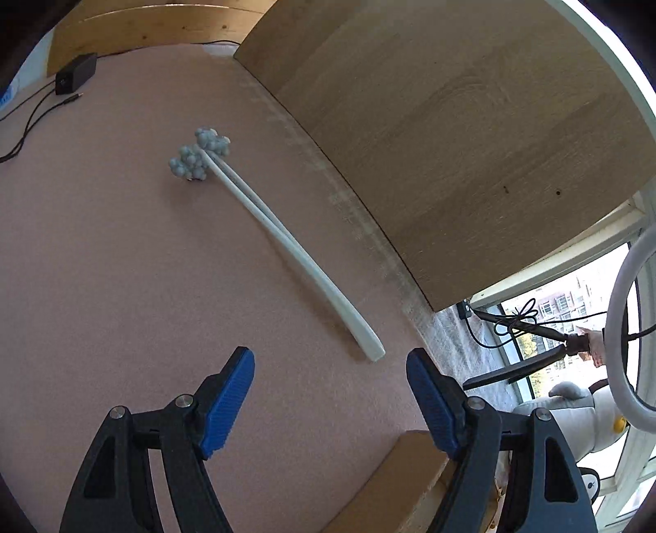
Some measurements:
<question>Could you check which is nearer to the camera, the long white massager stick at (x=287, y=242) or the surface at (x=288, y=489)? Use a full sentence.</question>
<answer>Between the surface at (x=288, y=489) and the long white massager stick at (x=287, y=242), the nearer to the camera turns out to be the surface at (x=288, y=489).</answer>
<question>Could you check which is nearer to the camera, the surface at (x=396, y=492) or the surface at (x=448, y=165)? Use a full sentence.</question>
<answer>Between the surface at (x=448, y=165) and the surface at (x=396, y=492), the nearer to the camera turns out to be the surface at (x=396, y=492).</answer>
<question>Could you check which is nearer to the camera, the surface at (x=125, y=284) or the surface at (x=186, y=269)? Use a full sentence.</question>
<answer>Between the surface at (x=186, y=269) and the surface at (x=125, y=284), the nearer to the camera turns out to be the surface at (x=125, y=284).</answer>
<question>Could you check which is nearer to the camera, the surface at (x=514, y=149) or the surface at (x=260, y=145)? Use a full sentence.</question>
<answer>Between the surface at (x=260, y=145) and the surface at (x=514, y=149), the nearer to the camera turns out to be the surface at (x=514, y=149).</answer>
<question>Estimate the distance that separates the long white massager stick at (x=287, y=242) and the surface at (x=514, y=149). Use a full sentence.</question>
<answer>distance from the long white massager stick at (x=287, y=242) to the surface at (x=514, y=149) is roughly 24.7 centimeters</answer>
